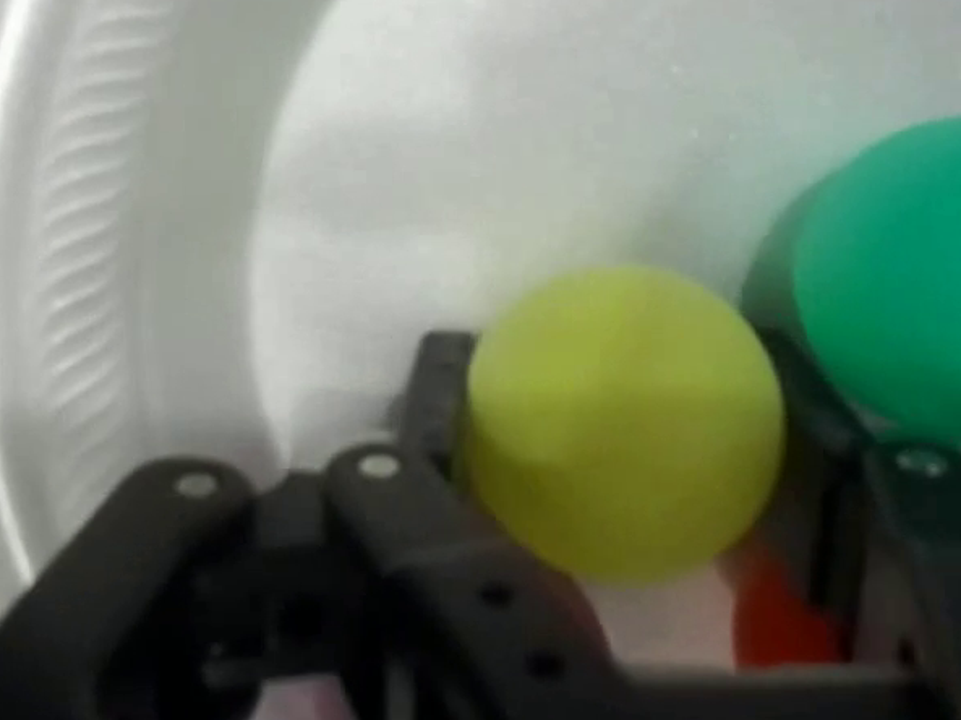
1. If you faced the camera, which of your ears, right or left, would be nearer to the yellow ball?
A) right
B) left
B
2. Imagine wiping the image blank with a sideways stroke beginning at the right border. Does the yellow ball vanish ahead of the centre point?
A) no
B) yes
B
